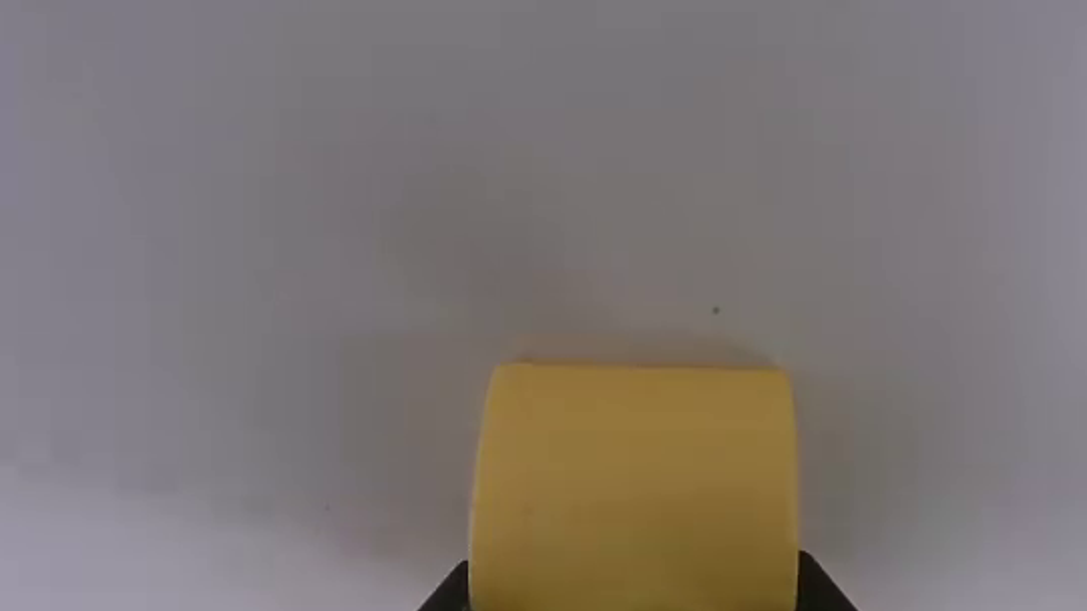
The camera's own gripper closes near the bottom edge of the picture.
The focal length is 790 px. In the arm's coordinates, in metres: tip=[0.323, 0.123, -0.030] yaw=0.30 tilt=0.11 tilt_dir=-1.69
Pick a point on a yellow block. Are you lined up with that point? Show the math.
Yellow block: at (637, 483)
Spot straight below the gripper: (637, 599)
Error right in the image ~ 0.001 m
Error up in the image ~ 0.024 m
Image right, in the arm's axes = (cos(yaw), sin(yaw)) = (cos(0.30), sin(0.30)) = (0.955, 0.296)
Image up, in the arm's axes = (-sin(yaw), cos(yaw)) = (-0.296, 0.955)
Move = error right * image right + error up * image up = 0.001 * (0.955, 0.296) + 0.024 * (-0.296, 0.955) = (-0.006, 0.023) m
Target = tip + move = (0.323, 0.123) + (-0.006, 0.023) = (0.317, 0.146) m
Length of the move = sqrt((-0.006)**2 + 0.023**2) = 0.024 m
Lined up (within 0.02 m)? 0.024 >= 0.02, so no
